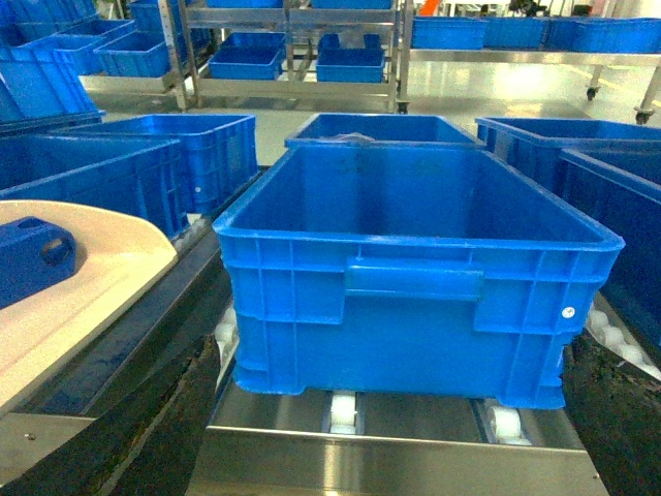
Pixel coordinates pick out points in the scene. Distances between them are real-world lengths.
The direct distance between the spot at pixel (471,246) and the spot at pixel (286,379) works out to 20 centimeters.
From where the picture was taken, the spot at pixel (328,363) is about 37 centimeters away.
The distance from the camera to the spot at pixel (22,336) is 28 centimeters.
The actual distance between the spot at pixel (279,167) and the spot at pixel (221,224) is close to 23 centimeters.
The spot at pixel (167,213) appears at a camera distance of 72 centimeters.
